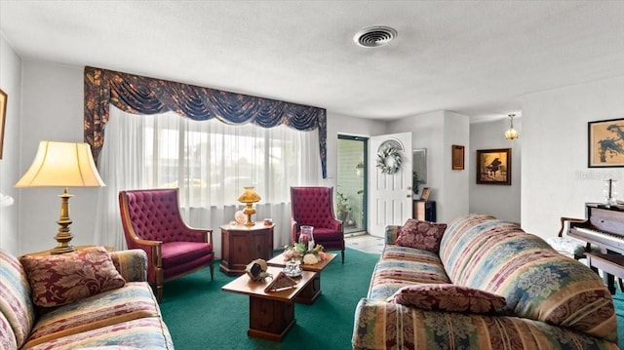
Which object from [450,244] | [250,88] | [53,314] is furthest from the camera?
[250,88]

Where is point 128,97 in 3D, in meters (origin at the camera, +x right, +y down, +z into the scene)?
(-2.09, -0.87, 3.32)

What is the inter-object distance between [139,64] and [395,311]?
328cm

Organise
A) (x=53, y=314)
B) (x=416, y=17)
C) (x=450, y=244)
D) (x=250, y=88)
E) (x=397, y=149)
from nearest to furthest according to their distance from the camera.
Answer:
(x=53, y=314)
(x=416, y=17)
(x=450, y=244)
(x=250, y=88)
(x=397, y=149)

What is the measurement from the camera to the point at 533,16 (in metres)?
2.07

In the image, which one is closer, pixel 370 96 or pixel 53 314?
pixel 53 314

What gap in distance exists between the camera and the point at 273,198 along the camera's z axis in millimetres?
4602

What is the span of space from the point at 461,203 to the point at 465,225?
3568 millimetres

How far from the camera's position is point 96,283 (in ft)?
5.96

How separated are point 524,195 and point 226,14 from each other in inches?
176

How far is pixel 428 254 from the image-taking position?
2.74 metres

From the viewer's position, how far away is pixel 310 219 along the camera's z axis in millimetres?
4387

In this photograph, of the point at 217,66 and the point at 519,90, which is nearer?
the point at 217,66

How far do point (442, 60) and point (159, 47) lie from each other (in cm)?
267

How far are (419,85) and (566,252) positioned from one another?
2460 mm

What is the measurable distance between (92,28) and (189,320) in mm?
2444

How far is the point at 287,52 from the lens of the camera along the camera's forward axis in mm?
2684

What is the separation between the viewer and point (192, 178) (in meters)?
3.88

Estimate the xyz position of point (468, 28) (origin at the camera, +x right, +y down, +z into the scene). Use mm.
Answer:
(1208, -1129, 2256)

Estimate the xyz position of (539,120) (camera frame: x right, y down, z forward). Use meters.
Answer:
(3.13, -0.75, 4.02)

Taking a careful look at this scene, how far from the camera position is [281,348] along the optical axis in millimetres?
2027

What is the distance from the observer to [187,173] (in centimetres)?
382

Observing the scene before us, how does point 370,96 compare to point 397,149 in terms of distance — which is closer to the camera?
point 370,96
